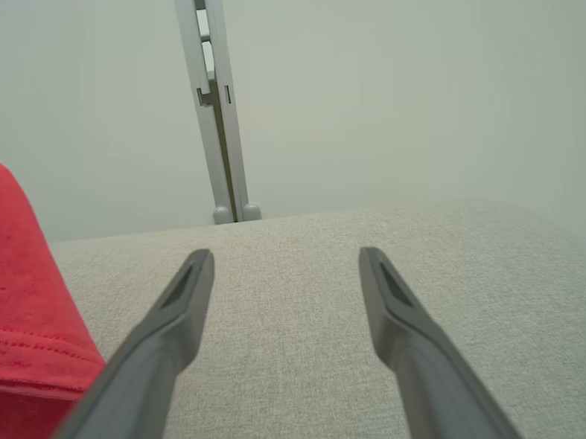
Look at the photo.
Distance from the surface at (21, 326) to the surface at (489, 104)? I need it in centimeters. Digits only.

88.0

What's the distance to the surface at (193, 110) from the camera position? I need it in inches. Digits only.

30.0

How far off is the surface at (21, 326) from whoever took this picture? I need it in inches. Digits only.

5.3

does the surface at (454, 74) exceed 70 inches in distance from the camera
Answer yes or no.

No

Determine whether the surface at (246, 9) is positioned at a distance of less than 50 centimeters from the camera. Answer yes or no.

No

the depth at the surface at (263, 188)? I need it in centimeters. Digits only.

84.1

